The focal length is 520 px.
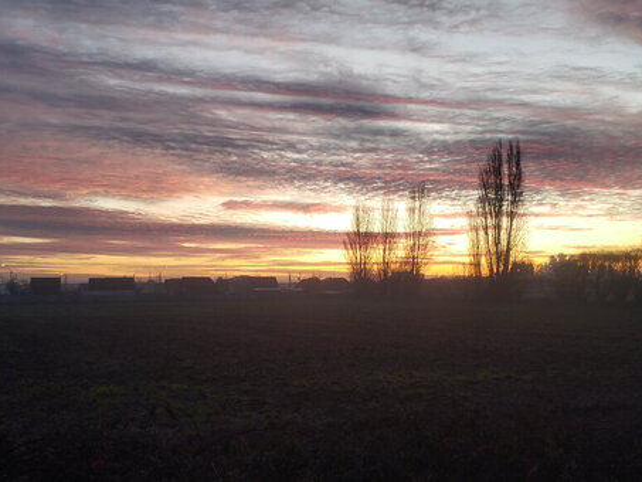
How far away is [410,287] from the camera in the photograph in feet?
214

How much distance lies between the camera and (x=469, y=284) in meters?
55.3

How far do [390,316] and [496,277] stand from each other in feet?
58.7

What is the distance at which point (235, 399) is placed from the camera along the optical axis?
1233 cm

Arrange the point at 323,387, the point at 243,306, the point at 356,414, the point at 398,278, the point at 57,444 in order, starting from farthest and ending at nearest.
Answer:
the point at 398,278
the point at 243,306
the point at 323,387
the point at 356,414
the point at 57,444

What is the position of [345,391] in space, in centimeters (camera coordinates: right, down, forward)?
(60, 381, 1311)

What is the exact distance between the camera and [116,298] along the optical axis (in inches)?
2773

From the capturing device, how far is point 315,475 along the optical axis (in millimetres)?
7471

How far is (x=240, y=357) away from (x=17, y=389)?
7594 millimetres

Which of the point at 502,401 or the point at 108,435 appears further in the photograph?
the point at 502,401

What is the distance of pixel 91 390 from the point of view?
42.9ft

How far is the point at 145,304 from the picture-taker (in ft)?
191

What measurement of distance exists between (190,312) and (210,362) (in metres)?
27.6

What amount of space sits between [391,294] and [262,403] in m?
55.5

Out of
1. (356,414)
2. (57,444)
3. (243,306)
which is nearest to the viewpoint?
(57,444)

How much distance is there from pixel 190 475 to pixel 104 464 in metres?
1.44

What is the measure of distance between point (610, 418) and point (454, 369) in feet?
20.0

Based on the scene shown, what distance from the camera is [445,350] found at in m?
20.7

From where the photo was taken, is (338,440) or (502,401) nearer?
(338,440)

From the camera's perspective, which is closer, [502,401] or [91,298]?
[502,401]

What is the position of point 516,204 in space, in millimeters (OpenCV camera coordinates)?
(19634, -3609, 52585)

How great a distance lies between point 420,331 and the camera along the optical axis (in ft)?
93.6

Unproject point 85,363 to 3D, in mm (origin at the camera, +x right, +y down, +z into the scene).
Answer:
(-8037, 4193, 17589)
